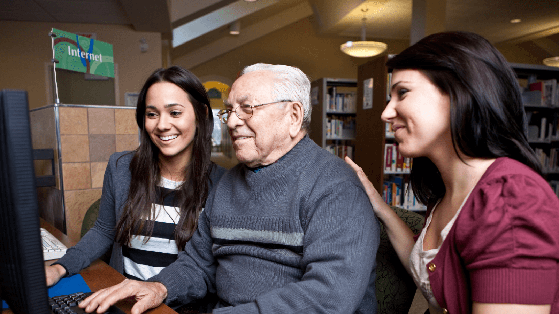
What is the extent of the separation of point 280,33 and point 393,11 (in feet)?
10.4

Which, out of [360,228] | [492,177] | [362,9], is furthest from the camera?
[362,9]

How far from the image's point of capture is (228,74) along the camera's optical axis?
8906 millimetres

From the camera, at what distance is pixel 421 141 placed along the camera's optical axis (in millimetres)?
806

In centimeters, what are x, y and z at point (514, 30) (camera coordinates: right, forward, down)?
(538, 788, -290)

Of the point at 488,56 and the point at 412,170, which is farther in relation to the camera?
the point at 412,170

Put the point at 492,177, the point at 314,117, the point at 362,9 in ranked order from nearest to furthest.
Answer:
the point at 492,177 < the point at 314,117 < the point at 362,9

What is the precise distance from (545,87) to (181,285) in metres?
4.29

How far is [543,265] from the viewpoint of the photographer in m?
0.61

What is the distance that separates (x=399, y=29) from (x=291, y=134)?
8.16 metres

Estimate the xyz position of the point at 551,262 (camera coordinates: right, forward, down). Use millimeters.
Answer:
(483, 613, 187)

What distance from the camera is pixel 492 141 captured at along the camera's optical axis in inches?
29.2

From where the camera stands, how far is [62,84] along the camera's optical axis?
6.20ft

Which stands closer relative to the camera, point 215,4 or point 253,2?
point 215,4

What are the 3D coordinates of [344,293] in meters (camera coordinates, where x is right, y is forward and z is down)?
(0.15, 0.82, 0.32)

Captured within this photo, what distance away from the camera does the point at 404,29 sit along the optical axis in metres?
8.20

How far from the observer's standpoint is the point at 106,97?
88.9 inches

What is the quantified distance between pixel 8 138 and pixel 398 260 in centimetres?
108

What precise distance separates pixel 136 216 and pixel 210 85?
28.2ft

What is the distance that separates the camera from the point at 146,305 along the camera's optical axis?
926 mm

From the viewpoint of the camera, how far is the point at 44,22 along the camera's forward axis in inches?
211

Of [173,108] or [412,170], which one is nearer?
[412,170]

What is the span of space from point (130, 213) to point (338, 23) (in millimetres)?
7081
